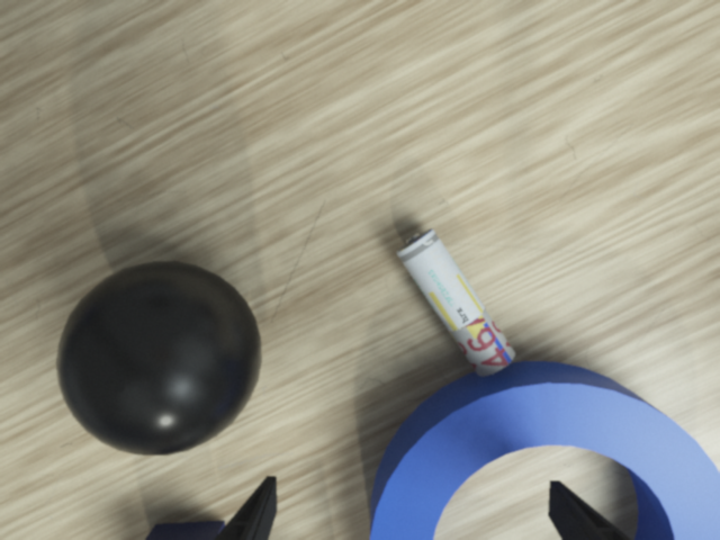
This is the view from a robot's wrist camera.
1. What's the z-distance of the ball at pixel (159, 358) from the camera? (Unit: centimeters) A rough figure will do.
13 cm
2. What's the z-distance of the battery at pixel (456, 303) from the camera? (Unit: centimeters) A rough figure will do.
17 cm
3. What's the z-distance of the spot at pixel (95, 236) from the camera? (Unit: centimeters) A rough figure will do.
18 cm
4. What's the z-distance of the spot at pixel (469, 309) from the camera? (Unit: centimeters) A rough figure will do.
17 cm
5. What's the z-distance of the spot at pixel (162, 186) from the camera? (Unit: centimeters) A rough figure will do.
18 cm
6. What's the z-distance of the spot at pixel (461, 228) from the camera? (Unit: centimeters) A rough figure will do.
18 cm
